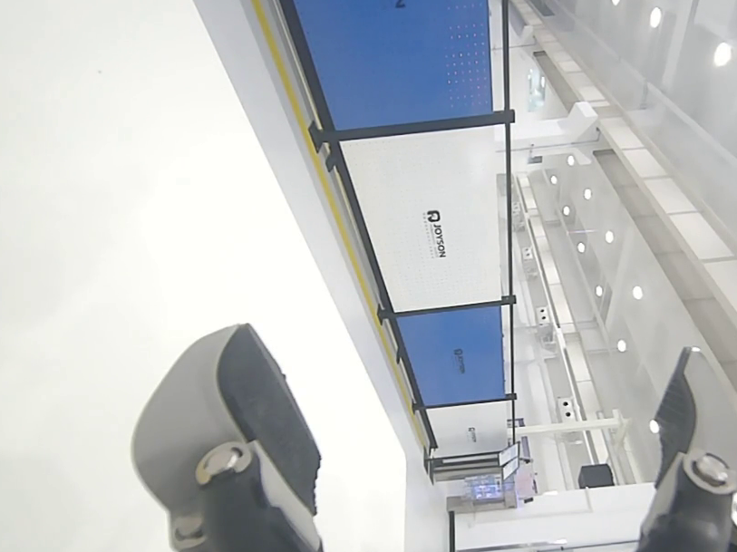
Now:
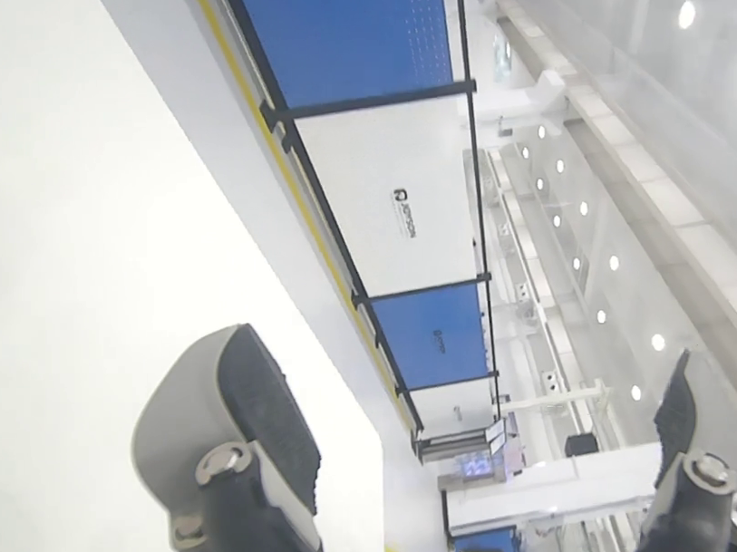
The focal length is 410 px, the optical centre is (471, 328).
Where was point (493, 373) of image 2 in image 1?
[510, 397]
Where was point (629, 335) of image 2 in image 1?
[649, 366]
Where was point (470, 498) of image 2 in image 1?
[479, 522]
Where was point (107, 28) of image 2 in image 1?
[211, 62]
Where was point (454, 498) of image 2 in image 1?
[463, 520]
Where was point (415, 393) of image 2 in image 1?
[431, 411]
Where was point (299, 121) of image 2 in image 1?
[344, 143]
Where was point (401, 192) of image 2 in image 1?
[434, 213]
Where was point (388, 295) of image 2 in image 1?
[413, 311]
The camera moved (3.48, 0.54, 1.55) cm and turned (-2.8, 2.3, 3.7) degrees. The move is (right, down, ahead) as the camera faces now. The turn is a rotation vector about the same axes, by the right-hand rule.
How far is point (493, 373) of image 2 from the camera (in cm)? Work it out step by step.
Same point in image 1: (510, 397)
Lens distortion: small
Without the rotation = (510, 397) rotated by (2.8, -2.3, -3.7) degrees = (497, 374)
Shift in x = 497 − 493 = 4 px, too small to triangulate
Estimated depth ≈ 347.7 cm
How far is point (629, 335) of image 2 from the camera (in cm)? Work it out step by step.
Same point in image 1: (649, 366)
Lens distortion: small
Without the rotation = (649, 366) rotated by (2.8, -2.3, -3.7) degrees = (631, 335)
Shift in x = 631 − 629 = 2 px, too small to triangulate
Estimated depth ≈ 551.0 cm
